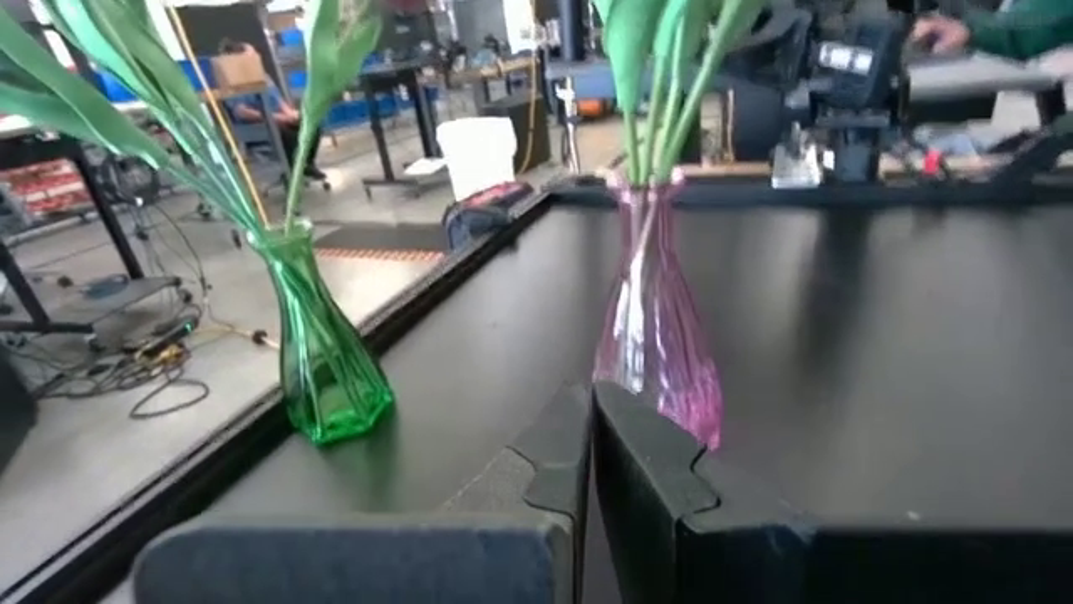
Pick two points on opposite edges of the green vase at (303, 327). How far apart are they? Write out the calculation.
Physical size: about 13.2 cm
Edge pixels: (260, 238), (356, 436)
Size in the image = sqrt((356 - 260)^2 + (436 - 238)^2) = 220 px
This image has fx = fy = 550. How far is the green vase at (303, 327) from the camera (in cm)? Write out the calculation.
Distance from the camera = focal length * physical size / size in the image = 550 * 13.2 / 220 = 33.0 cm
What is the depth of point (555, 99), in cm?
112.0
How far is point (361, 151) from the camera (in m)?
5.213
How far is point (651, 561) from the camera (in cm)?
6.8
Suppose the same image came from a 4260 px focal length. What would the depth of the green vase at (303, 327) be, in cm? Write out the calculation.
Distance from the camera = focal length * physical size / size in the image = 4260 * 13.2 / 220 = 255.6 cm
